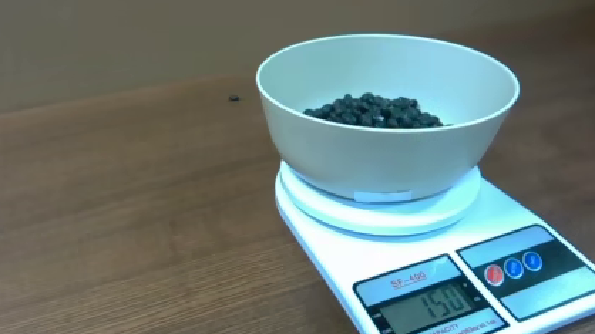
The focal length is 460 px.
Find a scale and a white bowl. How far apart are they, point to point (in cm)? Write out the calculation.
Scale: at (457, 279), depth ≈ 27.0 cm
White bowl: at (372, 165), depth ≈ 26.3 cm
Difference across the image ≈ 8.4 cm
Depth difference = 27.0 − 26.3 = 0.7 cm
Total distance = √(difference across the image² + depth difference²) = √(8.4² + 0.7²) = 8.4 cm
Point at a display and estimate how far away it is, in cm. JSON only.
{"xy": [439, 303], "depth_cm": 26.0}
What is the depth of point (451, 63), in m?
0.346
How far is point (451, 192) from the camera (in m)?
0.303
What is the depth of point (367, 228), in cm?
28.9
